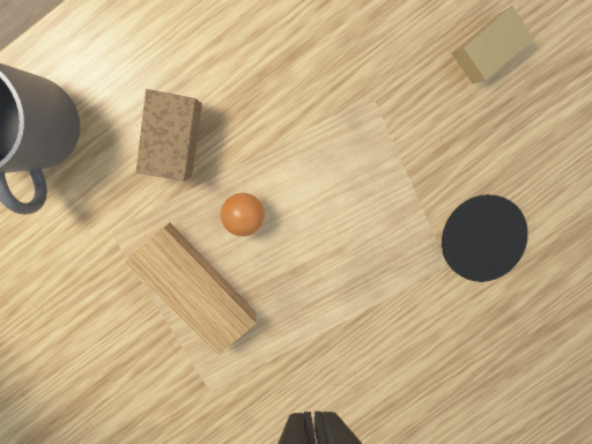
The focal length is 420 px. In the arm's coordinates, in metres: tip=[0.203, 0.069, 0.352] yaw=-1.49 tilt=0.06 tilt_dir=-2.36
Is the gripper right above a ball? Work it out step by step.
Ball: at (242, 214)
Where the gripper would land: (265, 209)
Gap right in the picture ≈ -0.023 m
Gap up in the picture ≈ 0.002 m
Picture right, in the arm's axes = (cos(yaw), sin(yaw)) = (cos(-1.49), sin(-1.49)) = (0.081, -0.997)
Picture up, in the arm's axes = (-sin(yaw), cos(yaw)) = (0.997, 0.081)
Move = gap right × picture right + gap up × picture up = -0.023 × (0.081, -0.997) + 0.002 × (0.997, 0.081) = (0.000, 0.023) m
Target = tip + move = (0.203, 0.069) + (0.000, 0.023) = (0.203, 0.092) m
Distance to move = √(0.000² + 0.023²) = 0.023 m
Lined up (within 0.02 m)? 0.023 ≥ 0.02, so no
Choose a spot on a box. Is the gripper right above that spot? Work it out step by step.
Box: at (168, 135)
Where the gripper would land: (265, 209)
Gap right in the picture ≈ -0.084 m
Gap up in the picture ≈ 0.073 m
Picture right, in the arm's axes = (cos(yaw), sin(yaw)) = (cos(-1.49), sin(-1.49)) = (0.081, -0.997)
Picture up, in the arm's axes = (-sin(yaw), cos(yaw)) = (0.997, 0.081)
Move = gap right × picture right + gap up × picture up = -0.084 × (0.081, -0.997) + 0.073 × (0.997, 0.081) = (0.066, 0.090) m
Target = tip + move = (0.203, 0.069) + (0.066, 0.090) = (0.269, 0.159) m
Distance to move = √(0.066² + 0.090²) = 0.112 m
Lined up (within 0.02 m)? 0.112 ≥ 0.02, so no
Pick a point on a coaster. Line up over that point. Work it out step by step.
Coaster: at (485, 237)
Where the gripper would land: (265, 209)
Gap right in the picture ≈ 0.239 m
Gap up in the picture ≈ -0.034 m
Picture right, in the arm's axes = (cos(yaw), sin(yaw)) = (cos(-1.49), sin(-1.49)) = (0.081, -0.997)
Picture up, in the arm's axes = (-sin(yaw), cos(yaw)) = (0.997, 0.081)
Move = gap right × picture right + gap up × picture up = 0.239 × (0.081, -0.997) + (-0.034) × (0.997, 0.081) = (-0.015, -0.241) m
Target = tip + move = (0.203, 0.069) + (-0.015, -0.241) = (0.188, -0.172) m
Distance to move = √((-0.015)² + (-0.241)²) = 0.241 m
Already lined up (within 0.02 m)? 0.241 ≥ 0.02, so no
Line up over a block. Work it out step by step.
Block: at (192, 288)
Where the gripper would land: (265, 209)
Gap right in the picture ≈ -0.073 m
Gap up in the picture ≈ -0.071 m
Picture right, in the arm's axes = (cos(yaw), sin(yaw)) = (cos(-1.49), sin(-1.49)) = (0.081, -0.997)
Picture up, in the arm's axes = (-sin(yaw), cos(yaw)) = (0.997, 0.081)
Move = gap right × picture right + gap up × picture up = -0.073 × (0.081, -0.997) + (-0.071) × (0.997, 0.081) = (-0.077, 0.067) m
Target = tip + move = (0.203, 0.069) + (-0.077, 0.067) = (0.126, 0.136) m
Distance to move = √((-0.077)² + 0.067²) = 0.102 m
Already lined up (within 0.02 m)? 0.102 ≥ 0.02, so no
